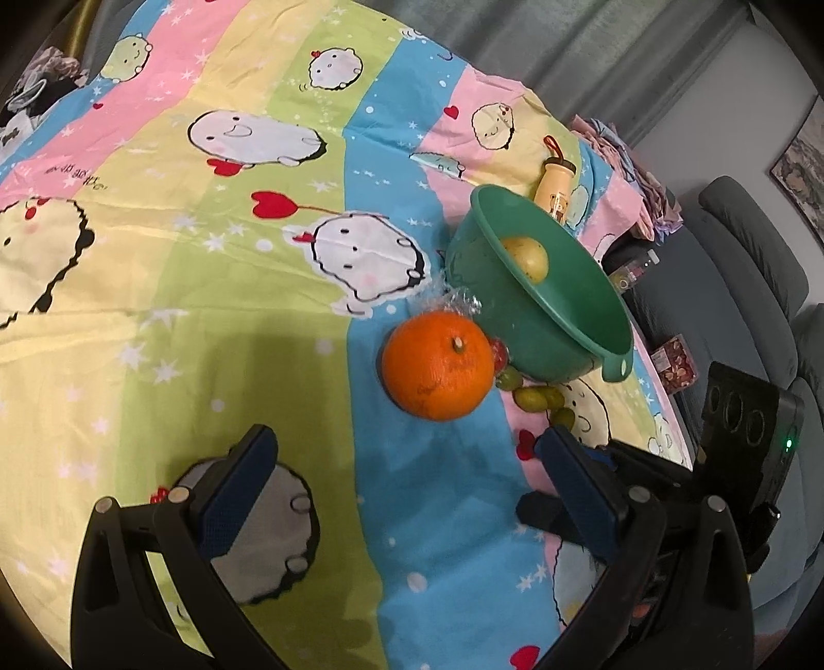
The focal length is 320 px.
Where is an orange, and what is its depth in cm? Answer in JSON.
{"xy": [436, 361], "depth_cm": 15.7}
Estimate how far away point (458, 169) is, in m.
0.494
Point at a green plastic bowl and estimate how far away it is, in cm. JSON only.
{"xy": [565, 327], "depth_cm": 18.5}
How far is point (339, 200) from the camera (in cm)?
26.5
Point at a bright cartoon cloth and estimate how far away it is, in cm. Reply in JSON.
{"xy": [221, 224], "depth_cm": 18.3}
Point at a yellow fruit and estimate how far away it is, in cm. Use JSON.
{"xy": [530, 256], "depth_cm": 30.1}
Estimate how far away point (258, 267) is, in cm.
18.1
